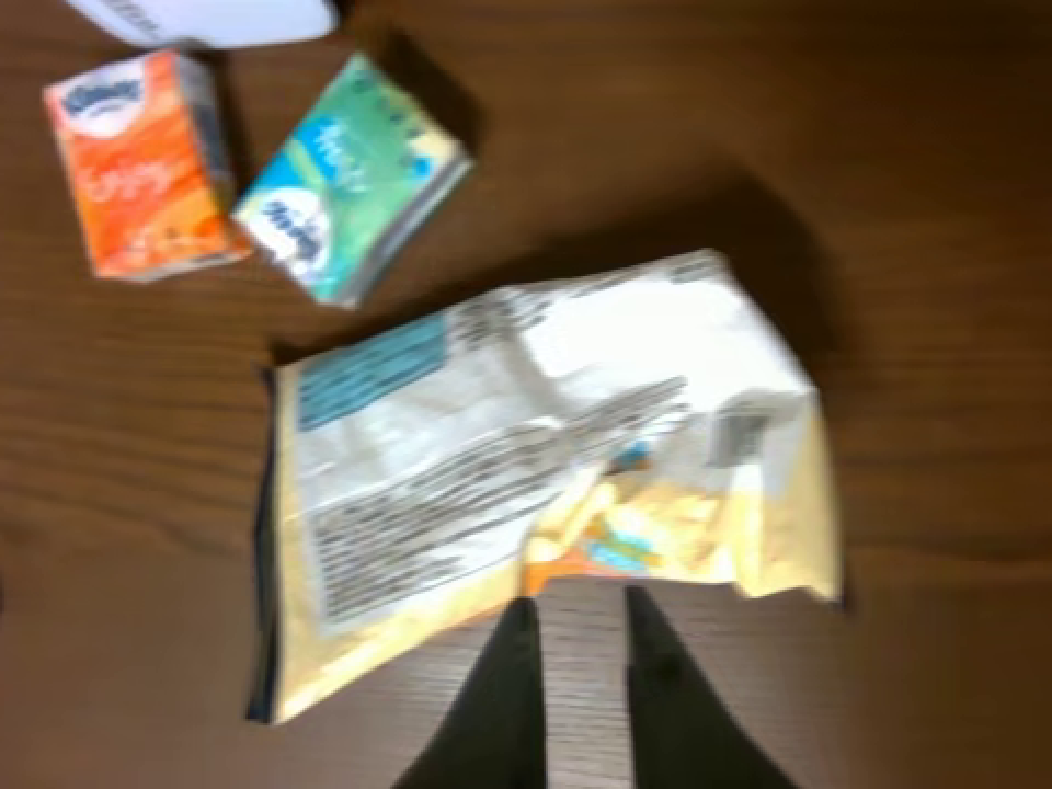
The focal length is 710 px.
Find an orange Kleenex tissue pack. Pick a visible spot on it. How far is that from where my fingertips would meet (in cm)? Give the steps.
Where the fingertips would meet: at (557, 652), depth ≈ 9.5 cm
Orange Kleenex tissue pack: at (134, 117), depth ≈ 25.5 cm
Ahead = object depth - fingertip depth = 25.5 - 9.5 = 16.0 cm
Right of the fingertips ≈ -15.3 cm
Down from the fingertips ≈ -13.4 cm
Distance = sqrt(ahead^2 + right^2 + down^2) = sqrt(16.0^2 + (-15.3)^2 + (-13.4)^2) = 25.9 cm
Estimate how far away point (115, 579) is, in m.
0.307
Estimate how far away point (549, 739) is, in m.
0.285
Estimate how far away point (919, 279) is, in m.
0.250
